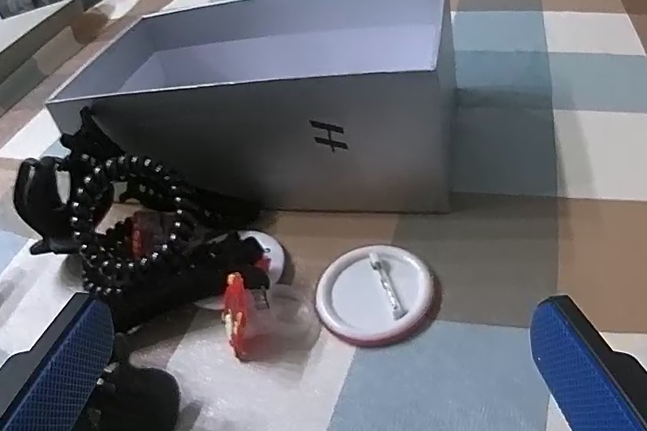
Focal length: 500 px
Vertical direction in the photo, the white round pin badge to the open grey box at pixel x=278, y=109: up.
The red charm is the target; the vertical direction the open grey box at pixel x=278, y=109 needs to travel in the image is down.
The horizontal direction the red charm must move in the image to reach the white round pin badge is right.
